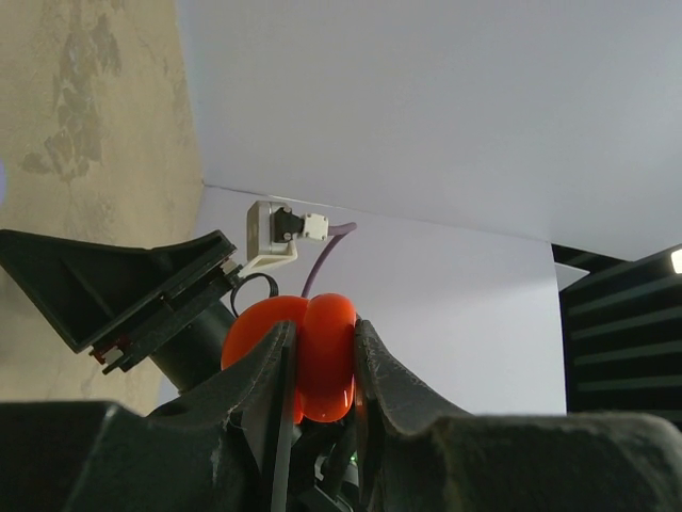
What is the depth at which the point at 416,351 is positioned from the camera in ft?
3.073

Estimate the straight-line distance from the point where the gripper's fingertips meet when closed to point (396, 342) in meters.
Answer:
0.812

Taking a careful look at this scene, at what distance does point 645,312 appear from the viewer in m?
2.089

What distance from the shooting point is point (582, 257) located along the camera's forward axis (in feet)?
7.909

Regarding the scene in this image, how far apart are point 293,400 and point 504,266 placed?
3.527ft

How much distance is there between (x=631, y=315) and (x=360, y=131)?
6.889 feet

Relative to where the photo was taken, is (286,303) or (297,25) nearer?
(286,303)

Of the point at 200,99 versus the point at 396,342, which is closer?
the point at 200,99

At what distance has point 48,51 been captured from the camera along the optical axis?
267mm

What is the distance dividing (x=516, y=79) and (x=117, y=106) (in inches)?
21.47

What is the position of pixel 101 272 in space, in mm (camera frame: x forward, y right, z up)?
(235, -140, -7)

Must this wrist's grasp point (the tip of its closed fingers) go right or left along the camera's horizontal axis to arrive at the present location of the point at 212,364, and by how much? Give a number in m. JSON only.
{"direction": "left", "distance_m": 0.075}

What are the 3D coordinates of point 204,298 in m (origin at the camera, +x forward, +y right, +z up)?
(0.248, -0.085, -0.023)

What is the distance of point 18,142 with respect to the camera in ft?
0.822

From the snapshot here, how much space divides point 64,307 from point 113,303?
0.079ft

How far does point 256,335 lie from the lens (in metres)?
0.157

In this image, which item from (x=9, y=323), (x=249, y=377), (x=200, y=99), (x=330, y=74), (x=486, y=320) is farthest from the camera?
(x=486, y=320)

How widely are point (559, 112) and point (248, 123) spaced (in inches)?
21.09

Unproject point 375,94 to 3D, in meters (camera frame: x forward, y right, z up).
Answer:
(0.672, 0.047, 0.268)

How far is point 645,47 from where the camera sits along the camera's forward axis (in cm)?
56.1

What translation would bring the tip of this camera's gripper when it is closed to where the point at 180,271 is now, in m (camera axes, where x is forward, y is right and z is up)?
(0.095, -0.089, 0.018)

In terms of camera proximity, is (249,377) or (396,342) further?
(396,342)

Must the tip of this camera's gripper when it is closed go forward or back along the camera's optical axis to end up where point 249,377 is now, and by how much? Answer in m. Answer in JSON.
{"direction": "back", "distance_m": 0.059}

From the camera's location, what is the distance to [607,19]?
530mm

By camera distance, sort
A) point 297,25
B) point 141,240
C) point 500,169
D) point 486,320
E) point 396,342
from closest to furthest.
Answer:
1. point 141,240
2. point 297,25
3. point 500,169
4. point 396,342
5. point 486,320

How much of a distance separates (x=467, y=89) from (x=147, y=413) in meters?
0.743

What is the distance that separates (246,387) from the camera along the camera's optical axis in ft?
0.271
